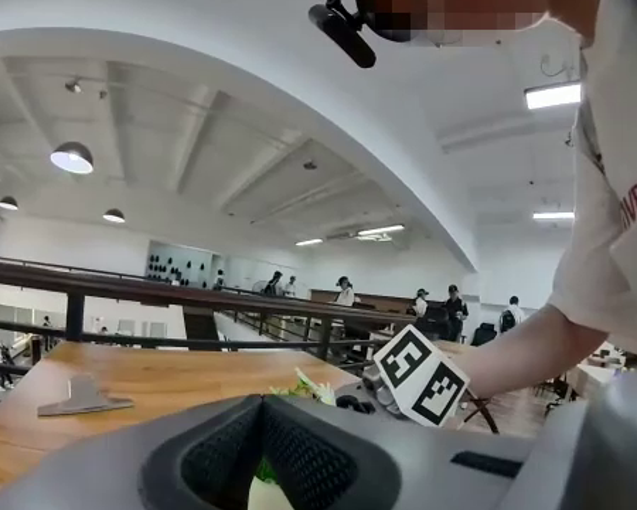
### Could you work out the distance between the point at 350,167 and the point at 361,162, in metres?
The actual distance between the point at 350,167 and the point at 361,162 is close to 2.823 m.

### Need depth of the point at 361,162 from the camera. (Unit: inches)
The distance between the lens and the point at 361,162 is 69.7 in.

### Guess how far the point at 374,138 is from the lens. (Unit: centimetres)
The point at 374,138 is at a depth of 175.4 cm.

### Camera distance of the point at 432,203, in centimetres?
Looking through the camera, the point at 432,203 is about 256.7 cm away.

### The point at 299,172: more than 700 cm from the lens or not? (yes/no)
No.

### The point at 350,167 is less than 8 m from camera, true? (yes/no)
Yes.

